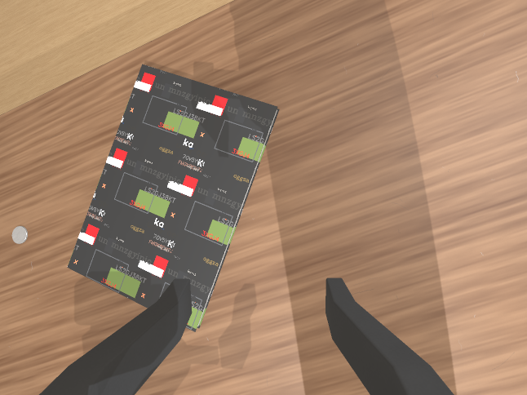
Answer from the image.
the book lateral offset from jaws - 0.098 meters left
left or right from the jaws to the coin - left
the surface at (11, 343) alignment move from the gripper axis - 0.297 meters left, then 0.165 meters down
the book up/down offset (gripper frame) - 0.020 meters up
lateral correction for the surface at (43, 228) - left
